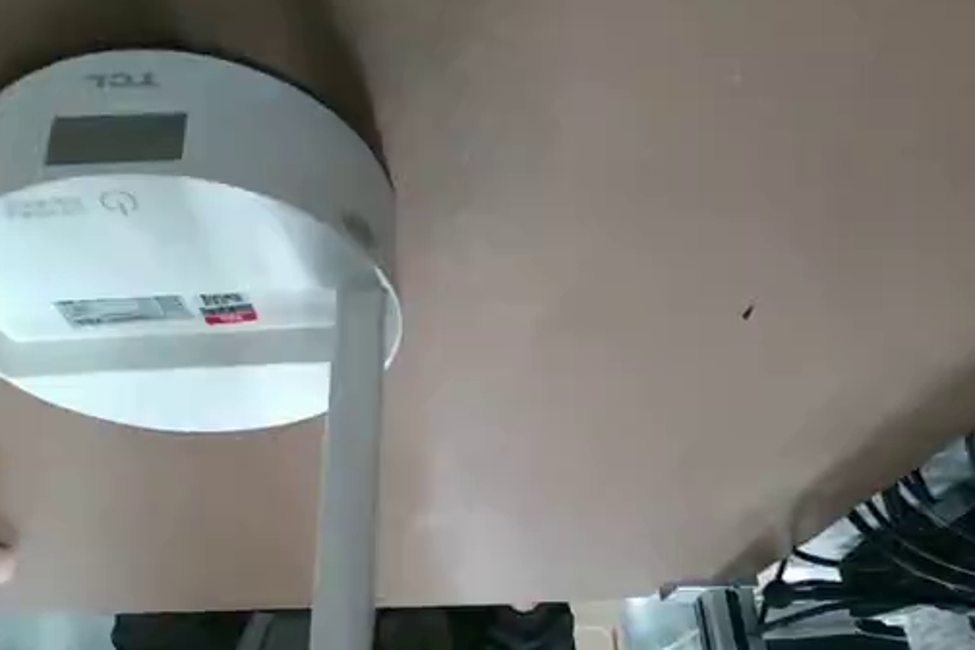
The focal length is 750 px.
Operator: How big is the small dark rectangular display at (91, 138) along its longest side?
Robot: about 2.8 cm
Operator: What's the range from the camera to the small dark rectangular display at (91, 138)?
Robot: about 15.2 cm
